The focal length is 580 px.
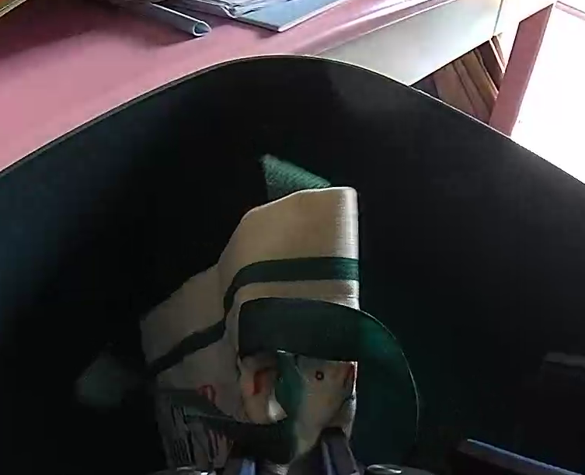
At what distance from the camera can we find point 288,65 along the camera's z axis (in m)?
0.244

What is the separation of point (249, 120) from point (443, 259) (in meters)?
0.108

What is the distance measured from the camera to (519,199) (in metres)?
0.227

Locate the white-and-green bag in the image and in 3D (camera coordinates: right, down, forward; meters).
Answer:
(295, 245), at (0.001, 0.002, 0.142)

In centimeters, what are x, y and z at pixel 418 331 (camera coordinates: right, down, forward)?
(6.3, 4.6, 28.6)

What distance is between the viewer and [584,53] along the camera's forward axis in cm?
221.6

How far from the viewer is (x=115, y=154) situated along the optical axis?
8.27 inches

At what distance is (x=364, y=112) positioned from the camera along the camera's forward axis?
251mm

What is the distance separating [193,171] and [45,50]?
94 millimetres

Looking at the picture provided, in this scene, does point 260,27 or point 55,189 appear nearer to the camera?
point 55,189

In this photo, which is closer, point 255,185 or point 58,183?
point 58,183

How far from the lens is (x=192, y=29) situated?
265 millimetres

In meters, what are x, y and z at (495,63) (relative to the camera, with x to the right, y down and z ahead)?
(0.433, -0.384, 1.167)

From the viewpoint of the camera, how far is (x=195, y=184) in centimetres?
25.1

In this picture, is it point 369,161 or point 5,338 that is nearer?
point 5,338

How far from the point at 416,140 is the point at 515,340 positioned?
0.330ft

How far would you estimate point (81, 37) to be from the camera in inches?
10.09

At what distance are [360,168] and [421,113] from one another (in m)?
0.041
